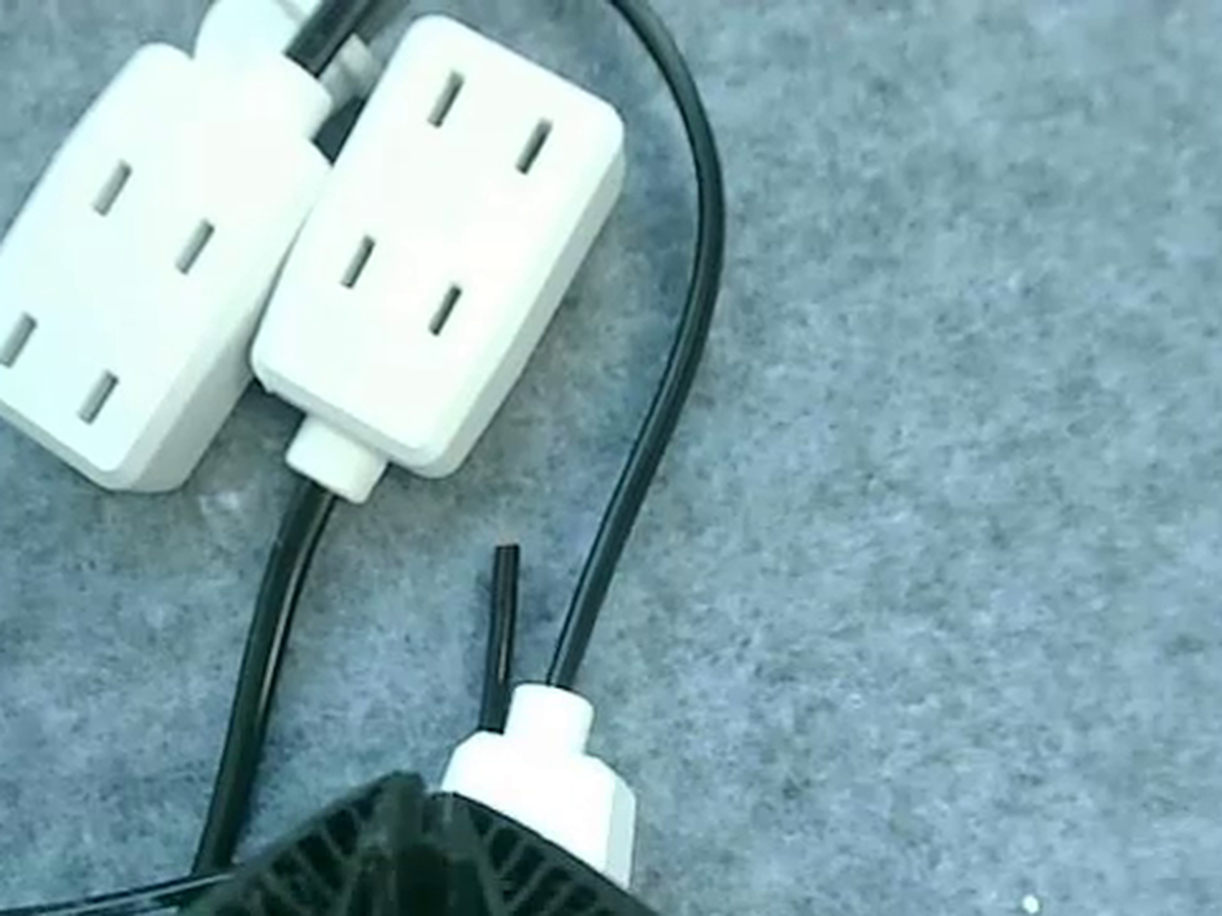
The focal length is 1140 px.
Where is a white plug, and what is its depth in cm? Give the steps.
Location: (474, 188)
Opposite edges: (314, 480), (538, 66)
Span in pixels = sqrt((538 - 314)**2 + (480 - 66)**2) = 471 px
Actual span ~ 5.5 cm
Depth = focal length * actual span / span in pixels = 1140 * 5.5 / 471 = 13.3 cm
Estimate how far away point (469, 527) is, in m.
0.15
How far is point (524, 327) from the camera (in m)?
0.14
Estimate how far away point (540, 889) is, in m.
0.10
